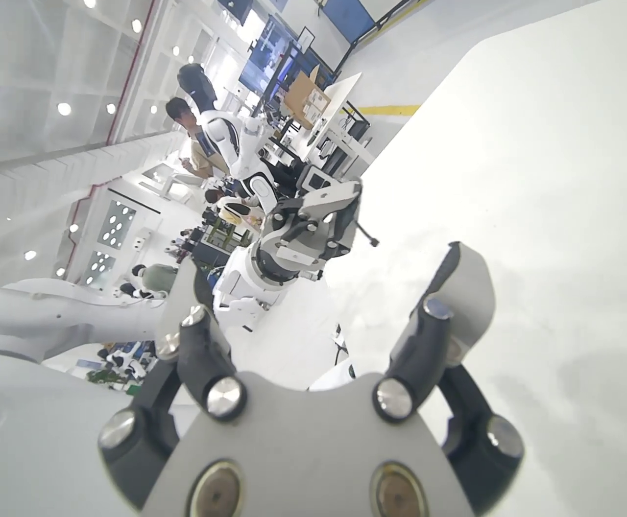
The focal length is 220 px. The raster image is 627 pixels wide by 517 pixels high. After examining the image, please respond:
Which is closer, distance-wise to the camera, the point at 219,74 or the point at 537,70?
the point at 537,70

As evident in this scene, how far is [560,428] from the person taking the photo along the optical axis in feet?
0.532

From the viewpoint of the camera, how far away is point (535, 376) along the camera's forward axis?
18.6cm

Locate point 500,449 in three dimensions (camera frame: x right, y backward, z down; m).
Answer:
(0.049, -0.060, 0.057)

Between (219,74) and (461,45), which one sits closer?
(461,45)

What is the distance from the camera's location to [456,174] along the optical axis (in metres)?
0.351

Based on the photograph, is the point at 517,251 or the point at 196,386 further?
the point at 517,251

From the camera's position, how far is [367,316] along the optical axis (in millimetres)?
366

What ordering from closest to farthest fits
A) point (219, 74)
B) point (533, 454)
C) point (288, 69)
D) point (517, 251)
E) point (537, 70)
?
point (533, 454)
point (517, 251)
point (537, 70)
point (288, 69)
point (219, 74)

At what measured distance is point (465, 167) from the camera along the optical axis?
342mm

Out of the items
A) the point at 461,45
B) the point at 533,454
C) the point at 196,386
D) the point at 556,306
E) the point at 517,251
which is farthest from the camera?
the point at 461,45

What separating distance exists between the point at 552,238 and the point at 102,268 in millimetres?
6655

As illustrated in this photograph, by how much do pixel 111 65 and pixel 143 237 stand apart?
120.96 inches

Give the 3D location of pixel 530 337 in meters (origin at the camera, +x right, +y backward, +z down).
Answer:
(0.188, -0.199, 0.085)

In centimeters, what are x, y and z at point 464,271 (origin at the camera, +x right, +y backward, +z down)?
(5.5, -8.7, 1.1)

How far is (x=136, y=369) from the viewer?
387.6cm

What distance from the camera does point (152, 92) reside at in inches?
170.95

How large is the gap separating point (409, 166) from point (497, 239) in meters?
0.256

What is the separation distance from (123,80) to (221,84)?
1.677 m

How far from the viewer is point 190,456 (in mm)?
49

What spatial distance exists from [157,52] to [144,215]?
3.110 m

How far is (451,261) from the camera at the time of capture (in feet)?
0.302

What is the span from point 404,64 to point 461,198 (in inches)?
106.71
